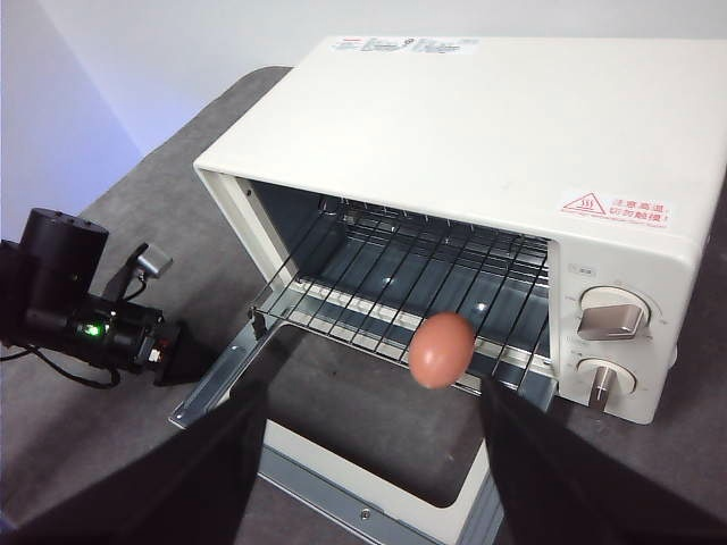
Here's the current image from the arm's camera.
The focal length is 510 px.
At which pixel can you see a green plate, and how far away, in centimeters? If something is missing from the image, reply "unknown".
unknown
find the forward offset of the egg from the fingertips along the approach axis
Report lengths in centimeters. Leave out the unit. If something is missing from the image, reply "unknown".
21.4
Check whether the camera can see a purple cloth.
No.
